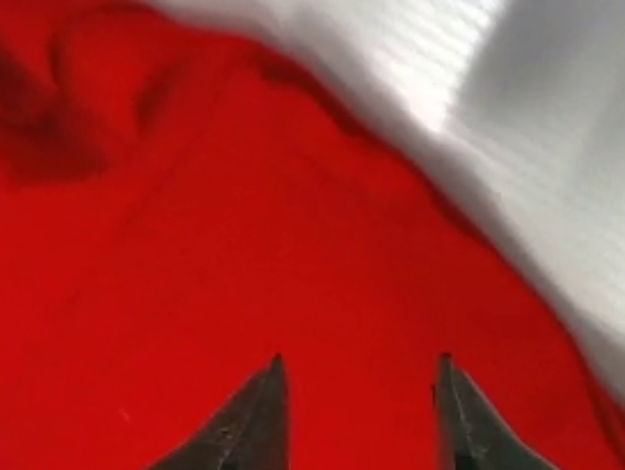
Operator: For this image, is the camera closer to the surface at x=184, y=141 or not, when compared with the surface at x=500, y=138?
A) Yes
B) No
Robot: B)
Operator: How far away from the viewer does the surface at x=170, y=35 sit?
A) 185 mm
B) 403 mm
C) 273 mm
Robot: A)
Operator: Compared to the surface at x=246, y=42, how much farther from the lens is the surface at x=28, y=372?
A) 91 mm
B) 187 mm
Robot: A)
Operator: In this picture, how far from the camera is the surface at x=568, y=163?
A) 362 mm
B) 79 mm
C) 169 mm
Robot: C)
